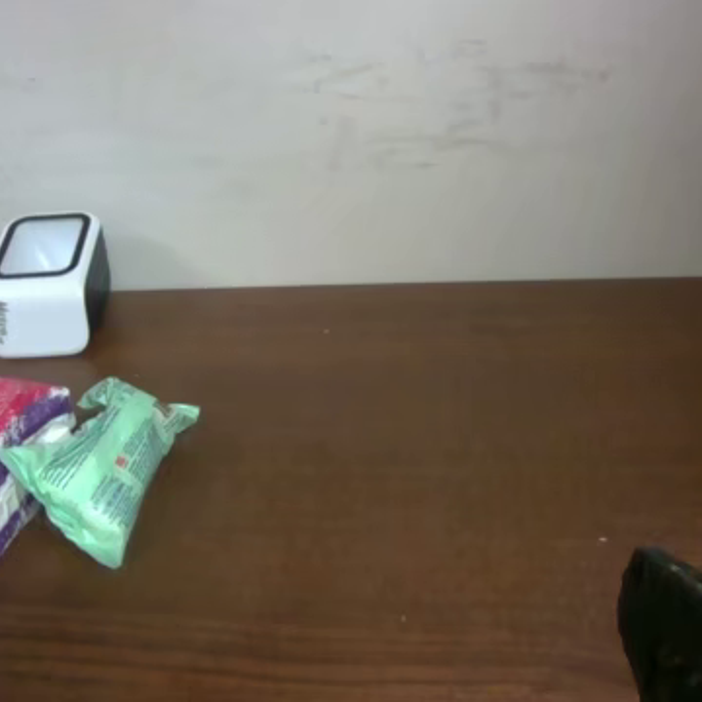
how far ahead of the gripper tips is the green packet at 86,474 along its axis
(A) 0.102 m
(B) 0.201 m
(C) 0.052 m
B
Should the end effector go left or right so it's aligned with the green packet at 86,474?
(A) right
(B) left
B
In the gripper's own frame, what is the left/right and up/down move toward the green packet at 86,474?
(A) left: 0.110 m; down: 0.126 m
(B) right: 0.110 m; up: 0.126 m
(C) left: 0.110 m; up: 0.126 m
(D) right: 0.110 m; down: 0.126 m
A
